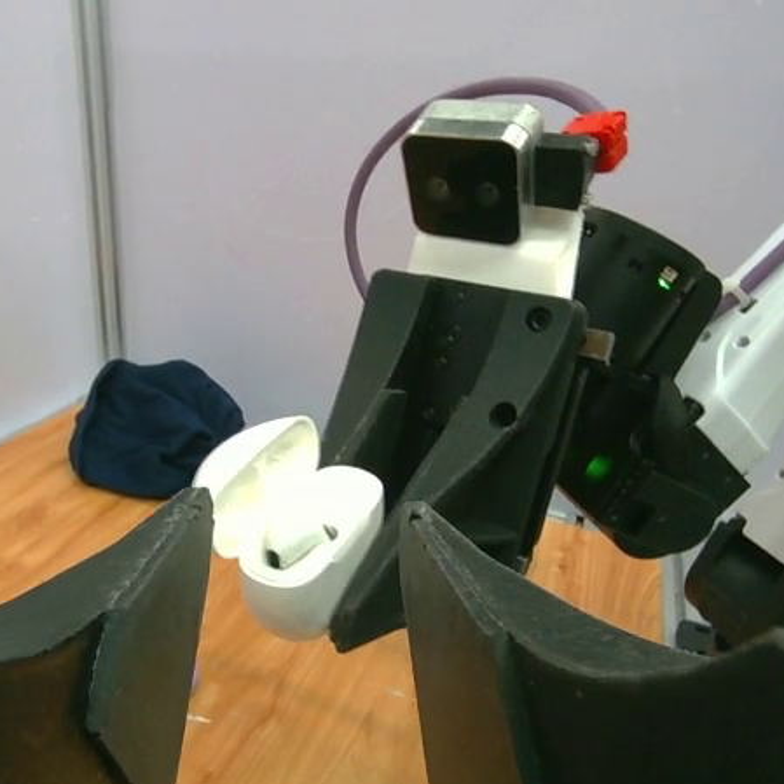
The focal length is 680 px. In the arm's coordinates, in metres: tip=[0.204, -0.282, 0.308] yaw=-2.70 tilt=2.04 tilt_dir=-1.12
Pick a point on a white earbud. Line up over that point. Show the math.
White earbud: pixel (295, 533)
Going straight down, the gripper lands at: (299, 541)
Error right in the image ≈ -0.001 m
Error up in the image ≈ 0.003 m
Image right, in the arm's axes = (cos(yaw), sin(yaw)) = (cos(-2.70), sin(-2.70)) = (-0.904, -0.427)
Image up, in the arm's axes = (-sin(yaw), cos(yaw)) = (0.427, -0.904)
Move = error right × image right + error up × image up = -0.001 × (-0.904, -0.427) + 0.003 × (0.427, -0.904) = (0.002, -0.002) m
New position = tip + move = (0.204, -0.282) + (0.002, -0.002) = (0.206, -0.284) m
Distance to move = √(0.002² + (-0.002)²) = 0.003 m
Lined up before the move (within 0.02 m)? 0.003 < 0.02, so yes
